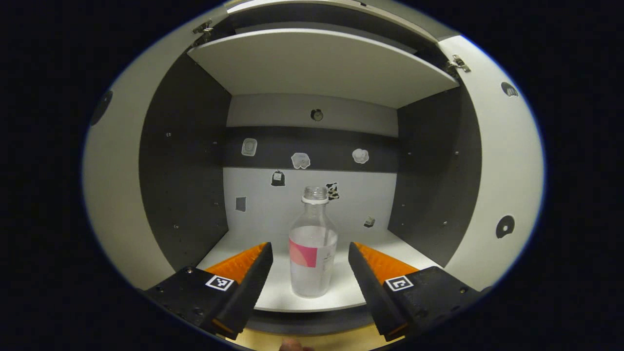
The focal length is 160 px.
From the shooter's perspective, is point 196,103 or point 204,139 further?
point 204,139

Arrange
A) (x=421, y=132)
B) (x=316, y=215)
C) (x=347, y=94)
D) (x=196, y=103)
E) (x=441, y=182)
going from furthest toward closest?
(x=347, y=94)
(x=421, y=132)
(x=441, y=182)
(x=196, y=103)
(x=316, y=215)

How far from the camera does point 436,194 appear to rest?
24.3 centimetres

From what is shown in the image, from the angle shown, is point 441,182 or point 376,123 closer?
point 441,182

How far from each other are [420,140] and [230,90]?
484 millimetres

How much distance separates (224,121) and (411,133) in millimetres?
473

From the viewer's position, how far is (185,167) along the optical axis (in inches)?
7.81

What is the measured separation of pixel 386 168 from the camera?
0.381 metres

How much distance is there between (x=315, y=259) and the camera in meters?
0.146

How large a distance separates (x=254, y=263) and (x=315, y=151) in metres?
0.305

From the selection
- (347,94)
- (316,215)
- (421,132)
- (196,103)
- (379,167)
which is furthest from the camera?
(379,167)

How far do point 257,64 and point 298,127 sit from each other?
0.639 ft

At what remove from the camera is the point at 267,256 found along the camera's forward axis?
0.127 m

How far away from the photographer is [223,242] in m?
0.302

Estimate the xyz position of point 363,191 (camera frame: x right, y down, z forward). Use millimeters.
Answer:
(136, 41, 384)

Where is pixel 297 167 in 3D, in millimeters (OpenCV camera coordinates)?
(-32, -26, 364)

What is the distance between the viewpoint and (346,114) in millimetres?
357

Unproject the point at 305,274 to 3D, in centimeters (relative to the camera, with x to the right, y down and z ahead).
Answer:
(-0.7, 12.9, 15.2)

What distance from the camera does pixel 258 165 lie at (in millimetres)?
356

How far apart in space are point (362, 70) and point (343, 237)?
1.448ft

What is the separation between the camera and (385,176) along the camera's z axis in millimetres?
383

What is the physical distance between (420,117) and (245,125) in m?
0.431

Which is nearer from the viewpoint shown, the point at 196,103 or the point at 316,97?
the point at 196,103
